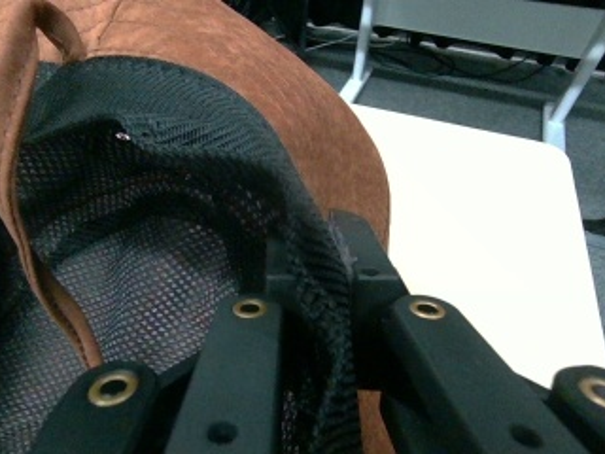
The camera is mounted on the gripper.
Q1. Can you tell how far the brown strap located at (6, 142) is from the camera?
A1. 8.5 centimeters

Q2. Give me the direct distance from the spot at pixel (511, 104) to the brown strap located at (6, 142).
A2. 190.2 centimeters

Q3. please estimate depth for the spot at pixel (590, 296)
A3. 31.3 centimeters

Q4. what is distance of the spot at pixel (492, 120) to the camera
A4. 160.8 centimeters

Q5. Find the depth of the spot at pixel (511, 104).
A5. 169.6 centimeters

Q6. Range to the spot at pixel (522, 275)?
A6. 32.1 centimeters

